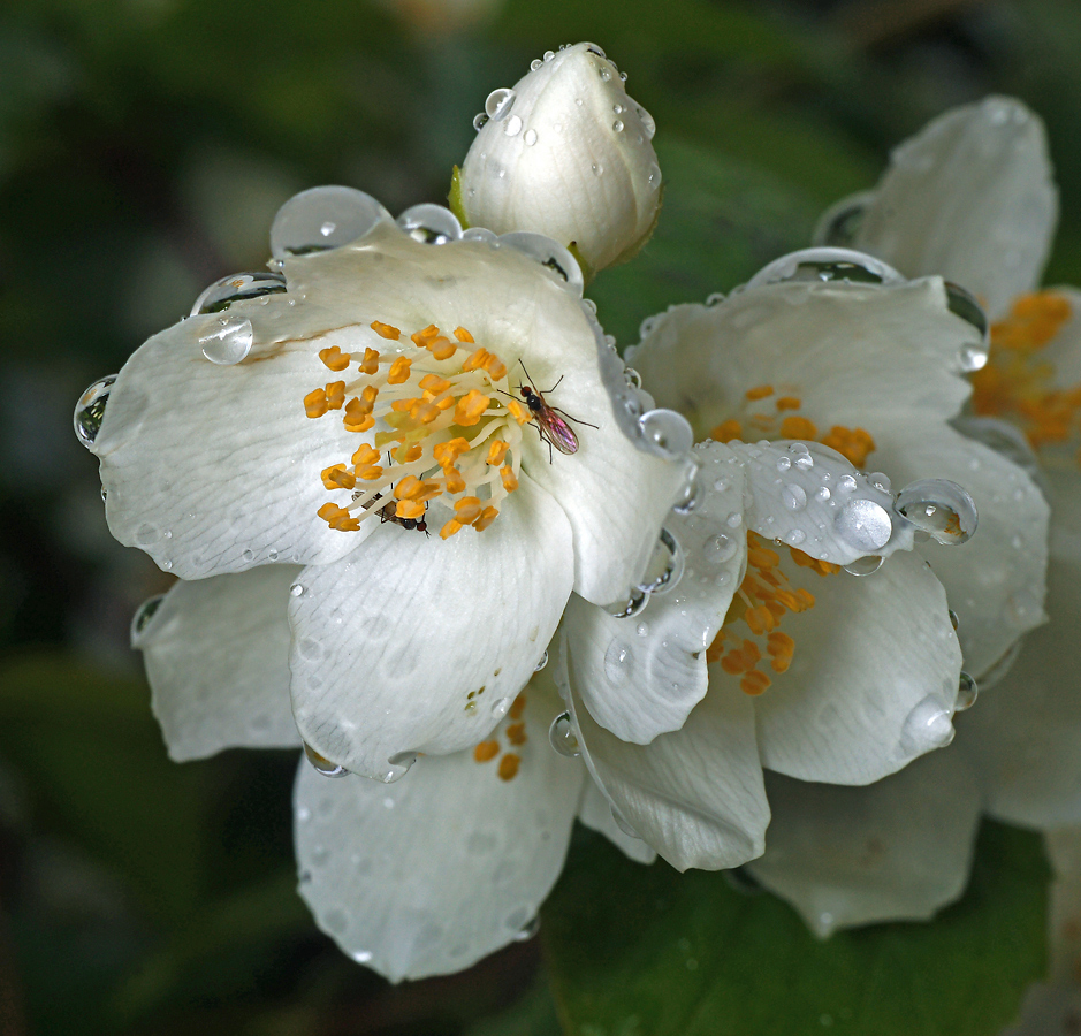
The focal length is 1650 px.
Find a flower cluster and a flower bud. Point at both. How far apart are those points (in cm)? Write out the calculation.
Flower cluster: at (572, 534), depth ≈ 7.4 cm
Flower bud: at (564, 160), depth ≈ 7.0 cm
Offset in the image plane ≈ 1.6 cm
Depth offset = 7.4 − 7.0 = 0.4 cm
Total distance = √(offset in the image plane² + depth offset²) = √(1.6² + 0.4²) = 1.6 cm
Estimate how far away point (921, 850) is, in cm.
8.7
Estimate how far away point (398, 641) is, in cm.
7.4
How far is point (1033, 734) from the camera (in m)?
0.089
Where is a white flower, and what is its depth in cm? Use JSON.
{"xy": [798, 585], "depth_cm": 7.6}
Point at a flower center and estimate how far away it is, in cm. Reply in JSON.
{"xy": [421, 431], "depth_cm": 7.7}
